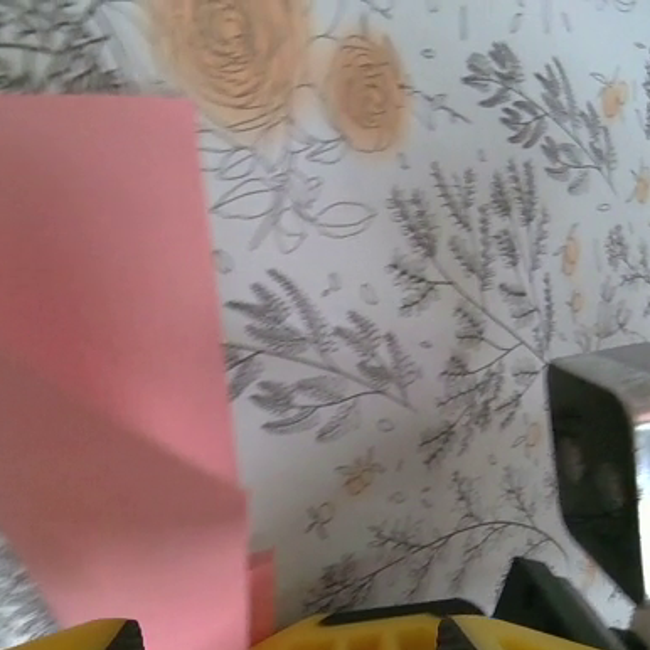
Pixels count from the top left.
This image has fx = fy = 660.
Depth-wise, along the approach, the pink paper at 9,245 lies in front of the fingers by 4 cm.
The left-right offset of the pink paper at 9,245 with respect to the end effector is 5 cm left.
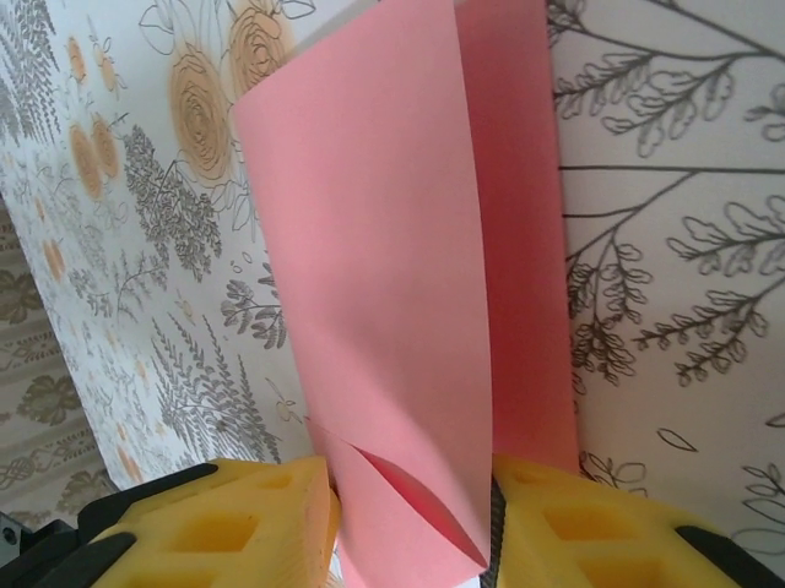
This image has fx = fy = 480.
Depth-wise, along the approach, the pink paper at 356,135 lies in front of the fingers by 3 cm.
The left-right offset of the pink paper at 356,135 with respect to the end effector is 1 cm left.
